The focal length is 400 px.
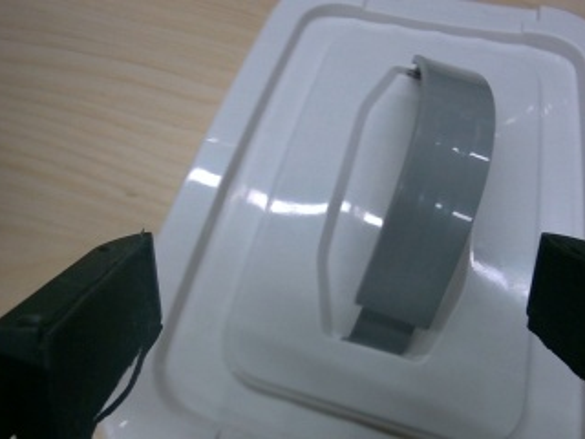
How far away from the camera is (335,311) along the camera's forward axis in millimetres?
145

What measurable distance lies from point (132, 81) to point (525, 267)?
0.653 ft

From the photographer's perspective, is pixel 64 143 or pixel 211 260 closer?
pixel 211 260

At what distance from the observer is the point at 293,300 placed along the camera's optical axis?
14.8 centimetres

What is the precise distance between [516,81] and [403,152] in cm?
6.7

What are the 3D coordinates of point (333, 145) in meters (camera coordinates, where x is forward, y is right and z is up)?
(0.175, 0.018, 0.033)

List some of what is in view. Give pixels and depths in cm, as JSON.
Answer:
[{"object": "grey handle", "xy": [434, 183], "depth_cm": 11.4}, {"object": "white lid", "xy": [287, 156], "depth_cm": 17.4}]

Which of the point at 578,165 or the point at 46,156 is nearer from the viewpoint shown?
the point at 578,165

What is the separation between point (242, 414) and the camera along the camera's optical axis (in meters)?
0.126

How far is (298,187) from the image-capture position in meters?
0.168

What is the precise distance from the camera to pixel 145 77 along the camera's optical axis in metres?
0.204

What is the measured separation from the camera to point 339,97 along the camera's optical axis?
7.30 inches

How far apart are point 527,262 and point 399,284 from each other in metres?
0.065

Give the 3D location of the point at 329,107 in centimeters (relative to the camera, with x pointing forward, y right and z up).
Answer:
(18.4, 1.8, 5.2)

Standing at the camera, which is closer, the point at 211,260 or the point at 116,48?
the point at 211,260

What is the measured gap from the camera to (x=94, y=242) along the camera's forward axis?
16.5cm

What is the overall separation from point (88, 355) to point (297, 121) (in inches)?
5.50

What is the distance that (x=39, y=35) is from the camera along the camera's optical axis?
8.83 inches
